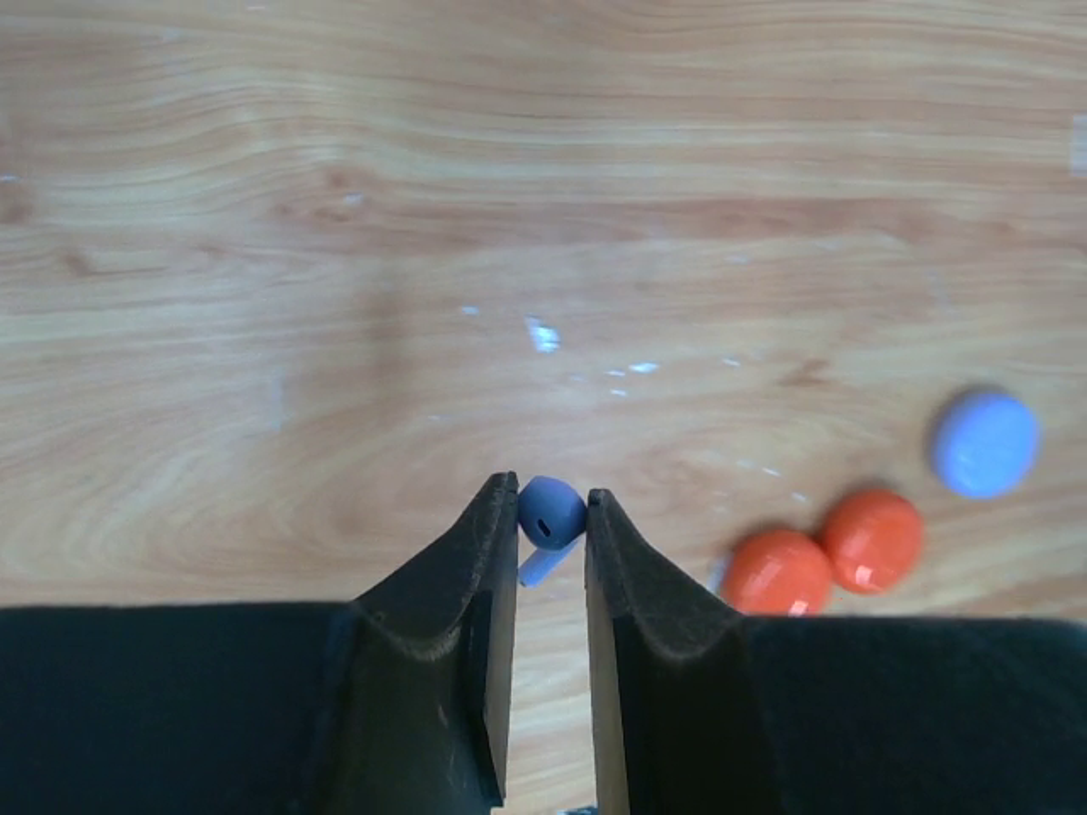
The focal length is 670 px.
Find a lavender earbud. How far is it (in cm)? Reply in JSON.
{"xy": [549, 510], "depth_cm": 14.5}
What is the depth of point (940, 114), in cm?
26.0
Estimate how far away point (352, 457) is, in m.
0.232
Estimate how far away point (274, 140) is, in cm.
19.8
